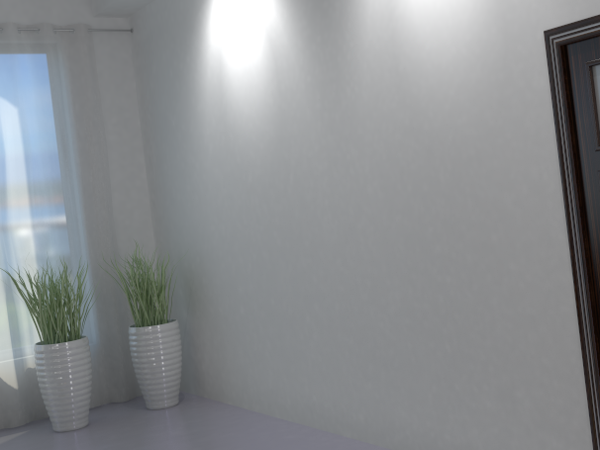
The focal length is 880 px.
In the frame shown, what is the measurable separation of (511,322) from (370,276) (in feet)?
3.58

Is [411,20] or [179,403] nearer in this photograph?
[411,20]

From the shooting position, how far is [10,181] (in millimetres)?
6972

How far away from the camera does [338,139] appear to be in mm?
5088

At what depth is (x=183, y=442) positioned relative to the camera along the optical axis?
577cm

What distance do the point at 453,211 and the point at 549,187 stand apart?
64 centimetres

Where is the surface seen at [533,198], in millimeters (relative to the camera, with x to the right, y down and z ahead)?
(1036, -119, 3853)

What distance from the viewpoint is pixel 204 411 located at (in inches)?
259

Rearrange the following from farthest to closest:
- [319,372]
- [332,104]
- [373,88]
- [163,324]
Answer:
[163,324] > [319,372] > [332,104] > [373,88]

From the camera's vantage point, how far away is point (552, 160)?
3.73m

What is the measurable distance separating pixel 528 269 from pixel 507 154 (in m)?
0.53

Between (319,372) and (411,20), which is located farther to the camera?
(319,372)

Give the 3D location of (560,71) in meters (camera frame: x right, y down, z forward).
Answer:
(1.10, -0.64, 3.62)

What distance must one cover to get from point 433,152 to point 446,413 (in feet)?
4.45

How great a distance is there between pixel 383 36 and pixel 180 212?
2967mm

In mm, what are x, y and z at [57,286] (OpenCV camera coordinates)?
(-1775, 449, 6570)

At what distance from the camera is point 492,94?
13.1ft

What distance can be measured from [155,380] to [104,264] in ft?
3.63

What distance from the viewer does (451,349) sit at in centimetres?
445

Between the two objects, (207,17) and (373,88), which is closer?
(373,88)

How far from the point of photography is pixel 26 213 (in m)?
6.97

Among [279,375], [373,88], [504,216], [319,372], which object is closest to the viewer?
[504,216]

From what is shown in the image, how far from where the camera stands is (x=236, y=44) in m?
5.99
